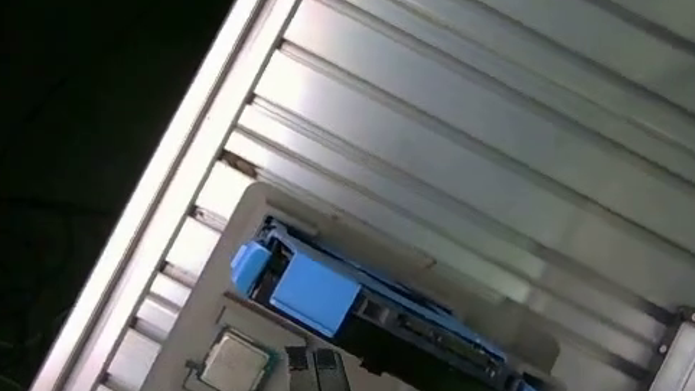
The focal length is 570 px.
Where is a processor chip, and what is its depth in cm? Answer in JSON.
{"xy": [235, 368], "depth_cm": 33.8}
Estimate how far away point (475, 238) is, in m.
0.36
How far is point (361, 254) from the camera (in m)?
0.36
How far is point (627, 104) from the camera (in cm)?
36.2
